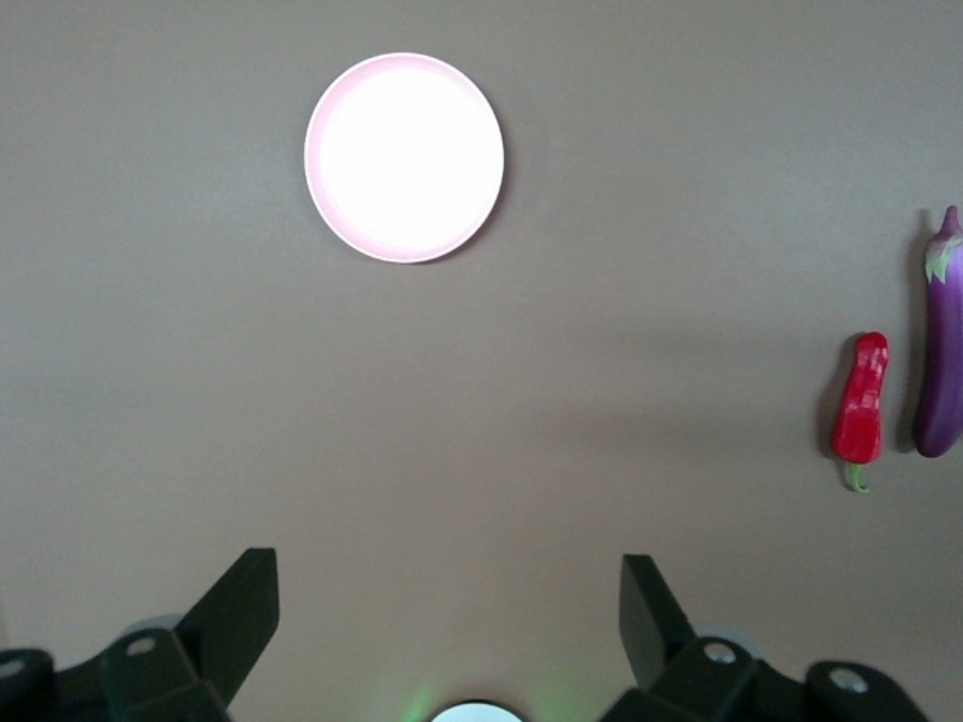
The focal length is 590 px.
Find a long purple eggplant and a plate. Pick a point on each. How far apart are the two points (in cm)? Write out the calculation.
Long purple eggplant: at (941, 402), depth ≈ 58.0 cm
Plate: at (402, 143), depth ≈ 58.9 cm
Difference in the image plane ≈ 60.1 cm
Depth difference = 58.9 − 58.0 = 0.9 cm
Distance = √(difference in the image plane² + depth difference²) = √(60.1² + 0.9²) = 60.1 cm
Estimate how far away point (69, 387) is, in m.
0.663
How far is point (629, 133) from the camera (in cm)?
58.0
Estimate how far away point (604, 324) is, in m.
0.616
